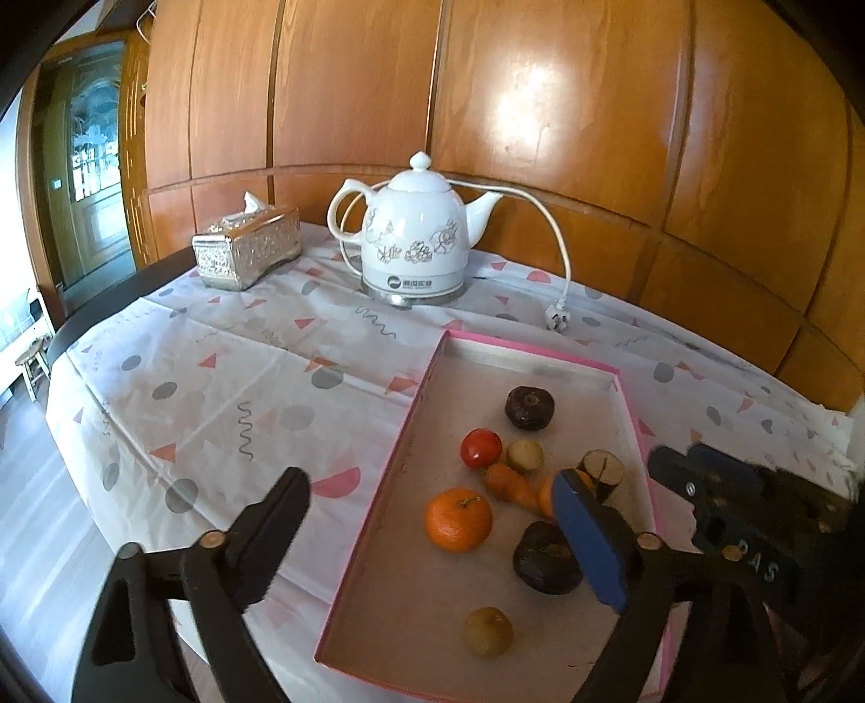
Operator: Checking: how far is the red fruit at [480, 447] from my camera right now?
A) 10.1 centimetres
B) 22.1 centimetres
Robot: B)
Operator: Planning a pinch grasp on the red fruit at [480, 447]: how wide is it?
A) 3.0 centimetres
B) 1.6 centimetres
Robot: A)
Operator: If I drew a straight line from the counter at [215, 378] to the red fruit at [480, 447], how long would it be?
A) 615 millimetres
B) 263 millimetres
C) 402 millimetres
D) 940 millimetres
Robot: B)
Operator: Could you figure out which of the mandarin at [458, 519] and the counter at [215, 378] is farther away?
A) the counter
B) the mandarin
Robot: A)
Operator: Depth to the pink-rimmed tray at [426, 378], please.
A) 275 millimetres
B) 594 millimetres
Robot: A)
